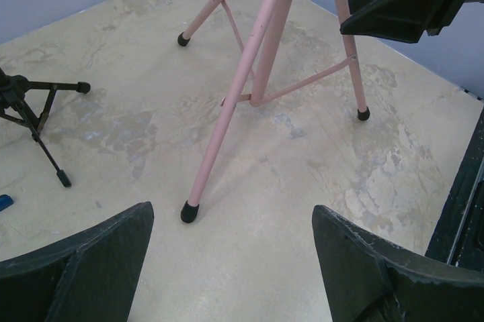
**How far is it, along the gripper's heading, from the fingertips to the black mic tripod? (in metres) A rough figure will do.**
The approach depth from the fingertips to the black mic tripod is about 0.18 m.

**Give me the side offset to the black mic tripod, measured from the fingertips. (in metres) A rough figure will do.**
The lateral shift required before the jaws line up with the black mic tripod is 0.25 m to the left.

